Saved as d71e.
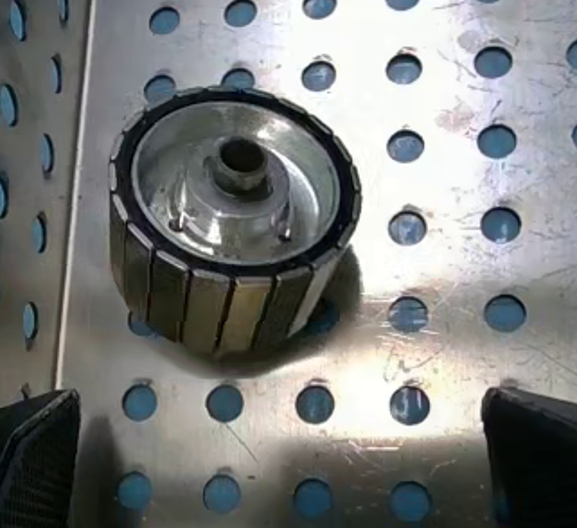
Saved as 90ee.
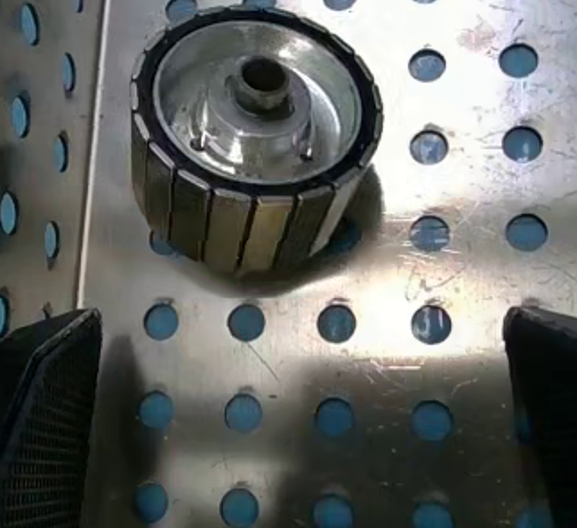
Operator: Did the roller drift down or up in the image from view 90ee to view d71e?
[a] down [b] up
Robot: [a] down
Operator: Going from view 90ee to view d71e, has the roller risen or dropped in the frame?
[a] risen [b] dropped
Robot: [b] dropped
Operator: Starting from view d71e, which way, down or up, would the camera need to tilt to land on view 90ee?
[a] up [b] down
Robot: [b] down
